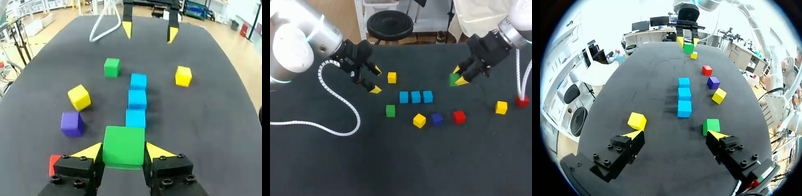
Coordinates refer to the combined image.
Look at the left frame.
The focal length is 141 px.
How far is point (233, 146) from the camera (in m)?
0.202
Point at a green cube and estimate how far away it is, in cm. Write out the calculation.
Pixel: (123, 146)
Endpoints: (102, 146), (144, 149)
Apparent span = √((144 - 102)² + (149 - 146)²) = 42 px
True span ≈ 2.9 cm
Distance from the camera = focal length × true span / apparent span = 141 × 2.9 / 42 = 9.7 cm
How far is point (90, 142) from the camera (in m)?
0.213
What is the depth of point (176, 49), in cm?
41.5
